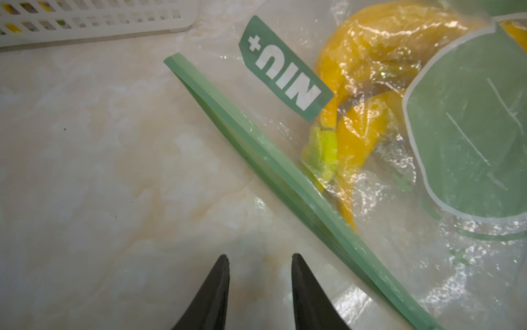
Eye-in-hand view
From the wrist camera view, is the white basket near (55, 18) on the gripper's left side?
Yes

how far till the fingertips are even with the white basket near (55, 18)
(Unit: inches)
Something like 4.2 inches.

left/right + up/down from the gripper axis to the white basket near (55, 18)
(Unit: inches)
Move the gripper 6.1 inches left and 4.5 inches up.

